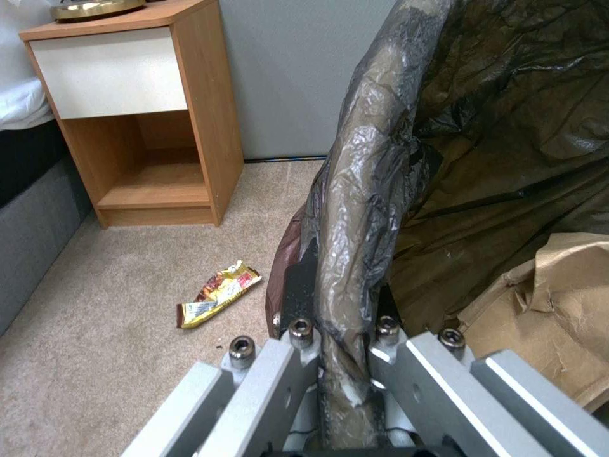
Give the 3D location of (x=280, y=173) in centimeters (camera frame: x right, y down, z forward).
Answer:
(-7.6, -13.7, 100.0)

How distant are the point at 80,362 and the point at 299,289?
668 mm

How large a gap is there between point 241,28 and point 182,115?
0.321m

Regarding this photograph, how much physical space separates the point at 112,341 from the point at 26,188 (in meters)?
0.410

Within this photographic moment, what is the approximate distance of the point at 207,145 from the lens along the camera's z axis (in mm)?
788

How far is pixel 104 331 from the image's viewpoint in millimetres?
644

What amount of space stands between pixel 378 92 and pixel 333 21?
759 mm

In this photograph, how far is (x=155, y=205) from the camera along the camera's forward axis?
855mm

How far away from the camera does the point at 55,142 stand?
2.737 feet

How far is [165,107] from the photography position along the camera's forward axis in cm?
71.3

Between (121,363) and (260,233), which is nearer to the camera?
(121,363)

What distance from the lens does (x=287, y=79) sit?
88.0cm

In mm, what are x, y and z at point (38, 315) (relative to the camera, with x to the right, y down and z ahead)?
(-586, 140, 678)

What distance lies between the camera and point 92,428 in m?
0.520

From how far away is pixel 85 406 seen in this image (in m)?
0.544

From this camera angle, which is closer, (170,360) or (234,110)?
(170,360)

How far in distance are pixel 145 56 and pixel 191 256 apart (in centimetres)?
35.2

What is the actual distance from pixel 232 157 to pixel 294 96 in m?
0.229

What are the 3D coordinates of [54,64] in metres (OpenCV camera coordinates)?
(-0.593, -0.295, 0.730)

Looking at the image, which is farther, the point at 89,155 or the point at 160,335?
the point at 89,155

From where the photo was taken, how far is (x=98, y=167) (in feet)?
2.901
